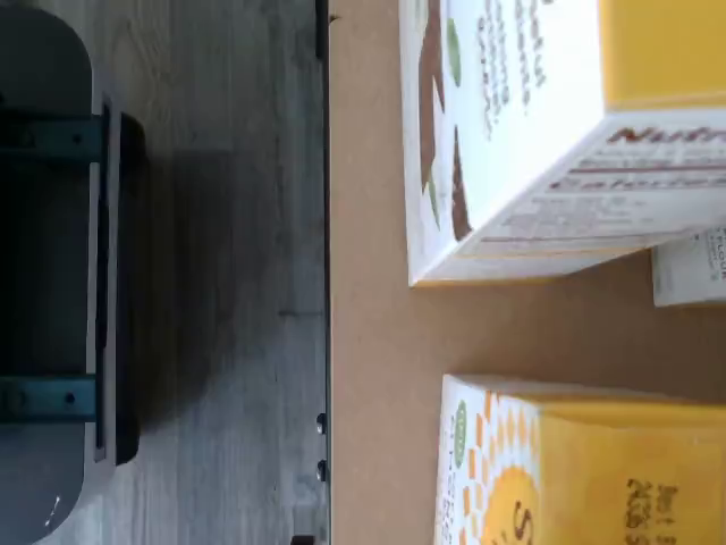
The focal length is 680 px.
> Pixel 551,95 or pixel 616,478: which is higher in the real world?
Of pixel 551,95 and pixel 616,478, pixel 551,95 is higher.
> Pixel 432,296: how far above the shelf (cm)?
Pixel 432,296 is 0.0 centimetres above the shelf.
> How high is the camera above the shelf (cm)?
The camera is 26.0 centimetres above the shelf.
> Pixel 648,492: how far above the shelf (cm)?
Measured up from the shelf, pixel 648,492 is at 13.7 centimetres.
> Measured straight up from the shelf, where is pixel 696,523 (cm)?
Pixel 696,523 is 13.7 centimetres above the shelf.
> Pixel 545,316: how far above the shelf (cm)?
Relative to the shelf, the height of pixel 545,316 is 0.0 centimetres.
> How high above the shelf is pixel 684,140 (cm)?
Pixel 684,140 is 18.8 centimetres above the shelf.
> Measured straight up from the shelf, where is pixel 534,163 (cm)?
Relative to the shelf, the height of pixel 534,163 is 17.5 centimetres.
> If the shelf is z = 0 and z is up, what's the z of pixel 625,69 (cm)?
Pixel 625,69 is 19.9 centimetres above the shelf.
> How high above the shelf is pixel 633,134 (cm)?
Pixel 633,134 is 19.1 centimetres above the shelf.
